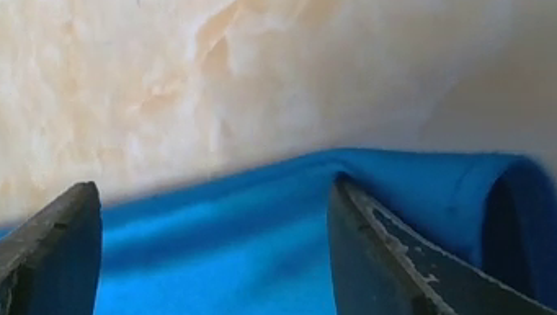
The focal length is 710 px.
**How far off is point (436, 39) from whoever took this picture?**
12.9 centimetres.

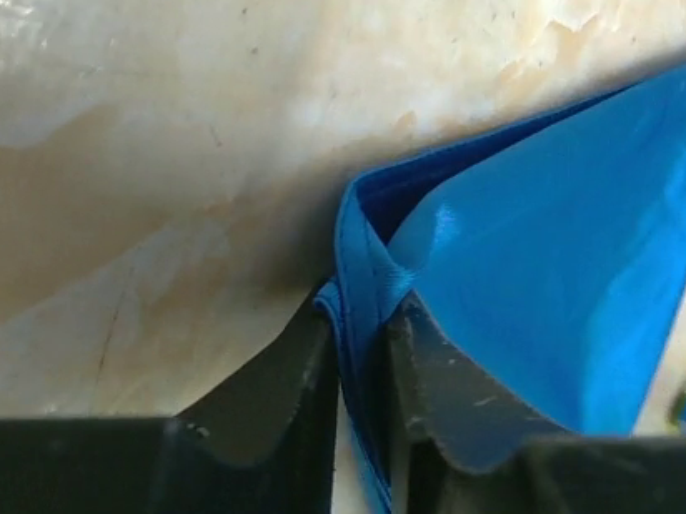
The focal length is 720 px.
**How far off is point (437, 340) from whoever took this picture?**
11.0 centimetres.

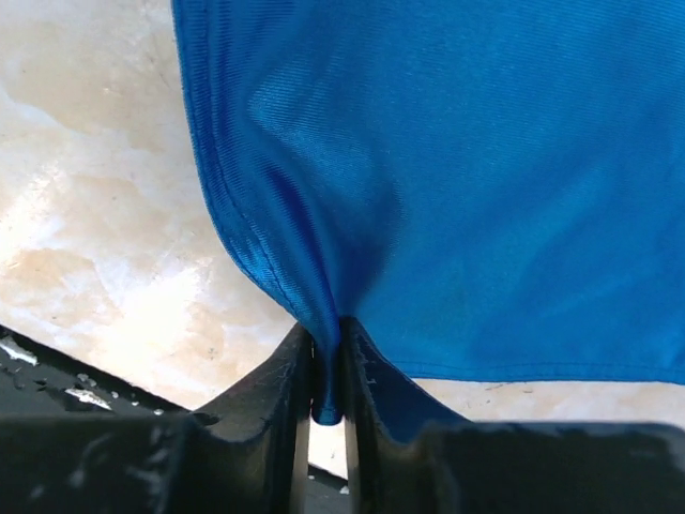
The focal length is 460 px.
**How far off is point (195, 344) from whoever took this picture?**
15.0 centimetres.

